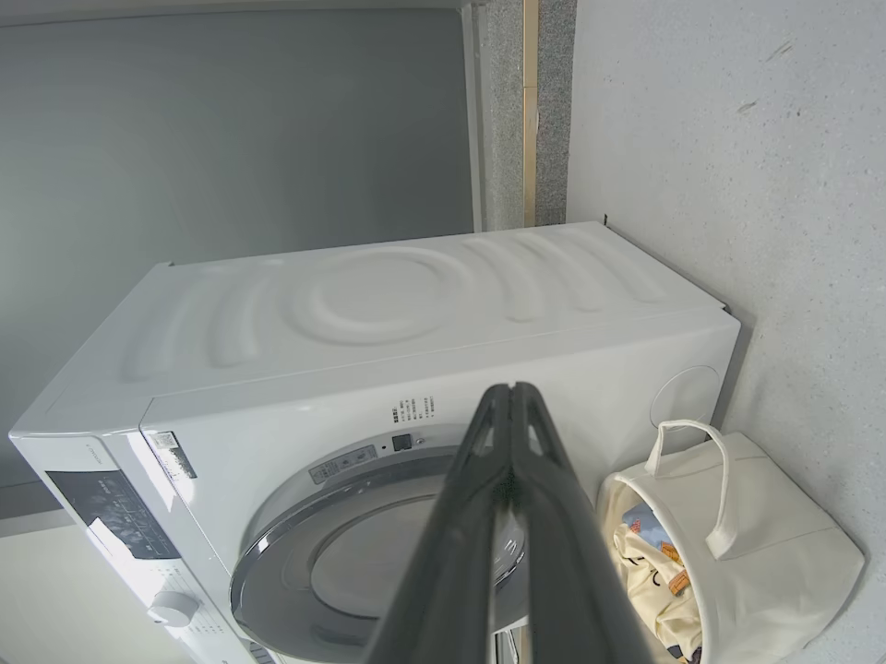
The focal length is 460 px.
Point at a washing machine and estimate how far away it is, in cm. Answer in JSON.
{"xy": [238, 434], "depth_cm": 46.4}
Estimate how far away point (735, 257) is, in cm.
62.2
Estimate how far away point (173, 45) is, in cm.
98.5
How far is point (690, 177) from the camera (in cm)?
68.9
